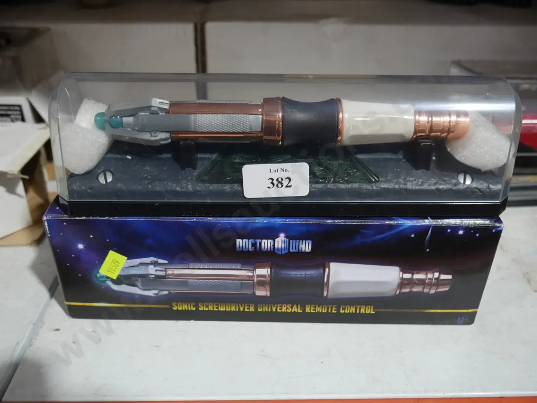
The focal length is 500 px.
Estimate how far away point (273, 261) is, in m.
0.302
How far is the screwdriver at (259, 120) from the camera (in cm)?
29.4
